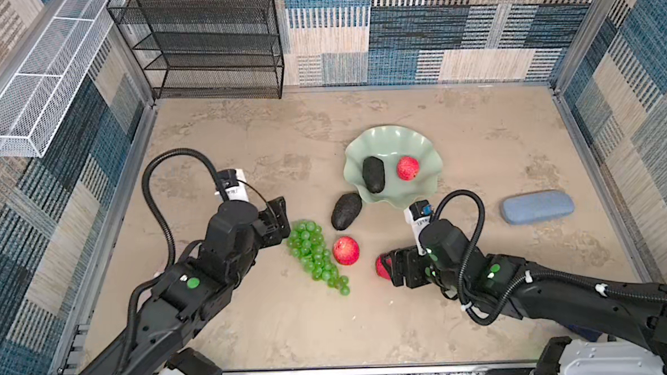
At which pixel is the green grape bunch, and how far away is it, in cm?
(305, 240), 88.7 cm
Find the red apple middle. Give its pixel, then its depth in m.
(346, 250), 0.876 m
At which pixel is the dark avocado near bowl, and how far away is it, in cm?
(347, 207), 93.3 cm
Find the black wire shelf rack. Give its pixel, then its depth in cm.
(192, 34), 112.4 cm
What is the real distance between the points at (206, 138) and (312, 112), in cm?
29.5
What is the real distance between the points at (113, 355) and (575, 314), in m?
0.547
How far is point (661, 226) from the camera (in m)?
0.898
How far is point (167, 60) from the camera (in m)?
1.158
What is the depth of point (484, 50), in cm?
119.3
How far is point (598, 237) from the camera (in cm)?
94.3
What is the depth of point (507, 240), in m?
0.968
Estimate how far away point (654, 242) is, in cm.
91.6
